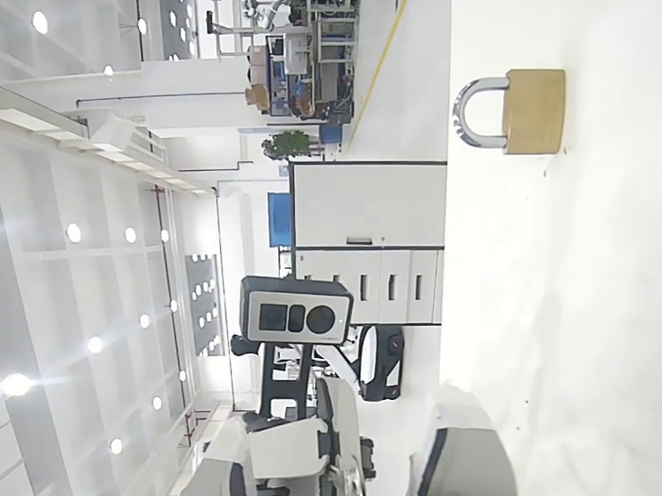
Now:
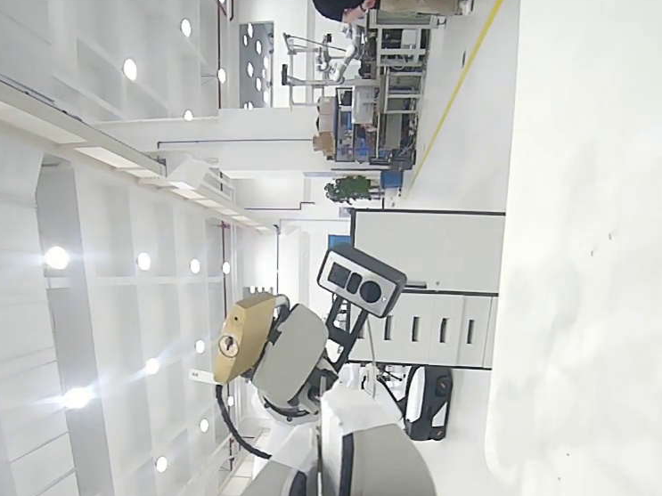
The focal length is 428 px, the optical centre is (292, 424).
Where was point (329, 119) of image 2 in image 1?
[261, 70]
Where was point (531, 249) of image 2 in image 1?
[477, 180]
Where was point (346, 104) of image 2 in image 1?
[277, 53]
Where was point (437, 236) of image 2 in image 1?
[379, 189]
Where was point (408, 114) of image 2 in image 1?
[343, 63]
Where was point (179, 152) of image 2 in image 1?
[101, 111]
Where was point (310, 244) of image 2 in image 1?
[251, 205]
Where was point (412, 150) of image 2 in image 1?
[350, 102]
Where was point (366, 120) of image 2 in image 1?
[300, 70]
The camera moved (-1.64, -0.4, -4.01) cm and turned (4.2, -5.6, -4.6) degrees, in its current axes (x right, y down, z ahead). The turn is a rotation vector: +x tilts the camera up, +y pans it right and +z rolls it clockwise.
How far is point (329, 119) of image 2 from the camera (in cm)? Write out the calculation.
In image 1: (261, 70)
Lens distortion: too large to triangulate
Estimated depth ≈ 429.1 cm
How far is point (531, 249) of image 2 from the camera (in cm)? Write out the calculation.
In image 1: (477, 180)
Lens distortion: too large to triangulate
Estimated depth ≈ 40.2 cm
